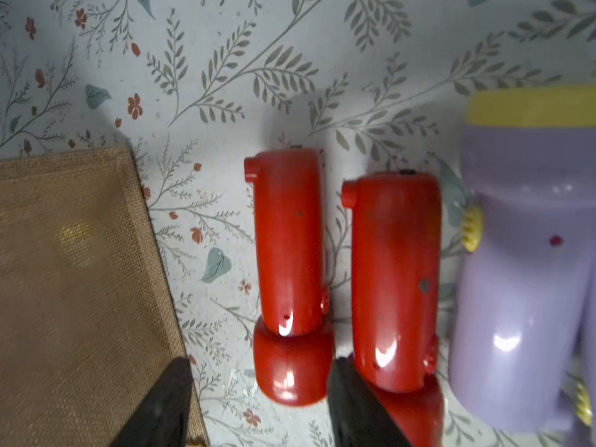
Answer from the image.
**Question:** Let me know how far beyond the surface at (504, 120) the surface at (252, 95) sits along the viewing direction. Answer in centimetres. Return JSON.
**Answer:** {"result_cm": 7.3}

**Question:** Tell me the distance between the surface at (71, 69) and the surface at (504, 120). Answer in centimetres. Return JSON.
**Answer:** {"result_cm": 29.6}

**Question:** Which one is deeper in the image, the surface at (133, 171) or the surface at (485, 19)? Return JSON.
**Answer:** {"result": "surface at (133, 171)"}

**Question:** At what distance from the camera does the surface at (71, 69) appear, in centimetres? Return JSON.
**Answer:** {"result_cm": 22.6}

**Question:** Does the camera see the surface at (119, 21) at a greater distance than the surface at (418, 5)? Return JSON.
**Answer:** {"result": true}

